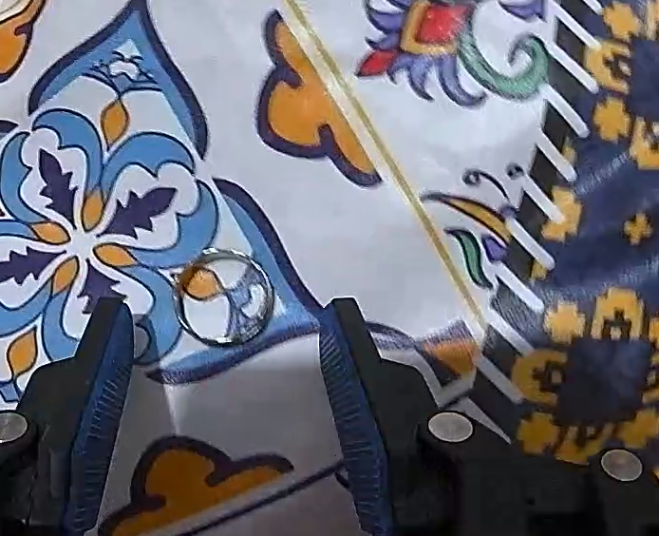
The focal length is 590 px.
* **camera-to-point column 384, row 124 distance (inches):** 5
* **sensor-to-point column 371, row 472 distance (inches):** 3
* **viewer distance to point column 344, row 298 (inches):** 5
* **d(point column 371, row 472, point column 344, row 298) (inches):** 2
